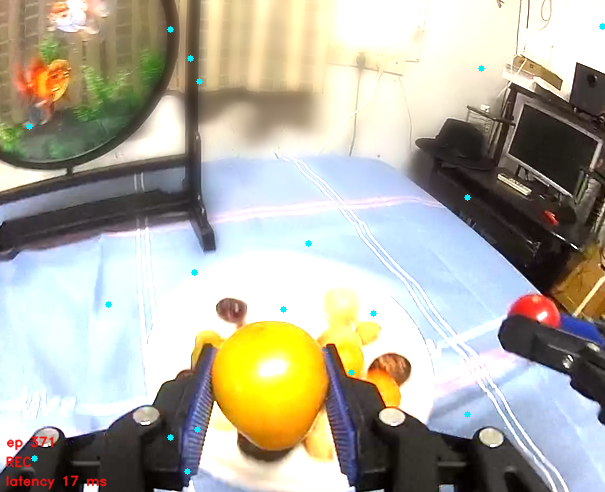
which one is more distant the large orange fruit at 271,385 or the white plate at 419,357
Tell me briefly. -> It's the white plate.
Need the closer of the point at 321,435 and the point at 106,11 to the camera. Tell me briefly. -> The point at 321,435 sits closer.
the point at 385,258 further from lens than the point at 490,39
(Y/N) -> N.
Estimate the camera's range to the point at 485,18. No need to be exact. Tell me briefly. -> It's roughly 1121 mm from the lens.
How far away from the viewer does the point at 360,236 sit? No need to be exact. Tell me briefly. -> Roughly 484 mm from the viewpoint.
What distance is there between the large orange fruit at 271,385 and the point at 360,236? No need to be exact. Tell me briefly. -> Close to 411 mm.
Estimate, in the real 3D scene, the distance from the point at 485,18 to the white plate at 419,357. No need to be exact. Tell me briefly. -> Somewhere around 1595 mm.
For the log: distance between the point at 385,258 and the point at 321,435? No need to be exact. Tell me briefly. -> 280 mm or so.
